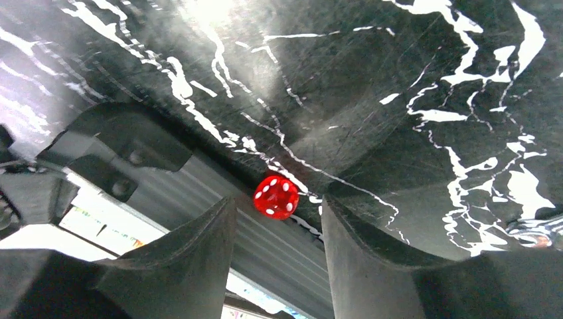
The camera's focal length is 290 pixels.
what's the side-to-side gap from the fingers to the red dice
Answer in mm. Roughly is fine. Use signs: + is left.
+1
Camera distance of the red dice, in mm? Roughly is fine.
153
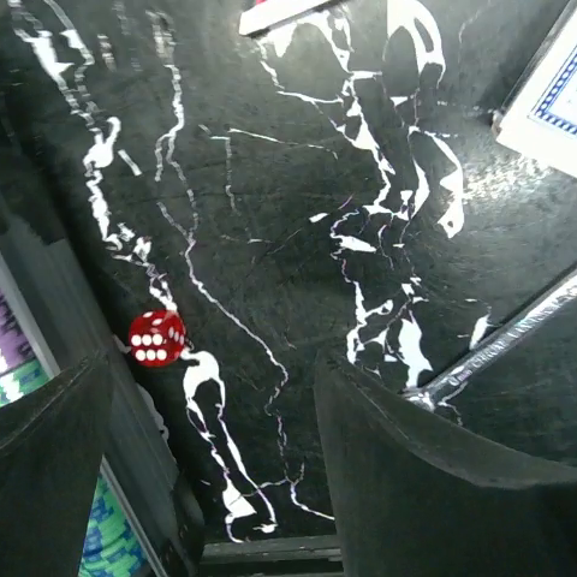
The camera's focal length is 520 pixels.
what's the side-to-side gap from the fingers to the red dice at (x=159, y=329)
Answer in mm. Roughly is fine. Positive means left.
+21
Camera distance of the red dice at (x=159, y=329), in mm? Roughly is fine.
210
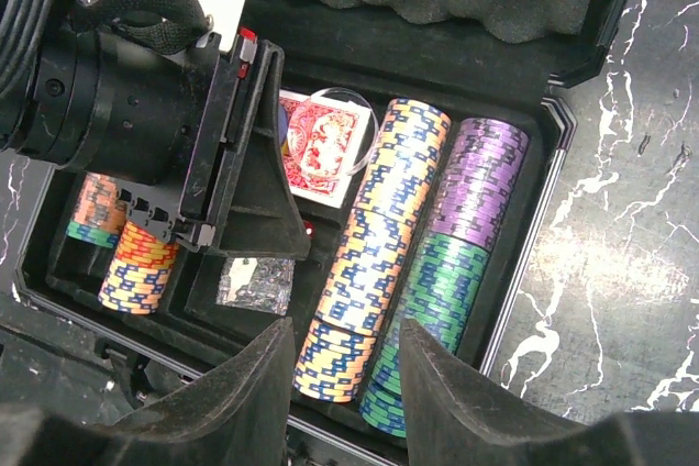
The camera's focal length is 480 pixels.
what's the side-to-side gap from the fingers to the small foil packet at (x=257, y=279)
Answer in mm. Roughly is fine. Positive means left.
+60
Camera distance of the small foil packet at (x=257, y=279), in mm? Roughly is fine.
325
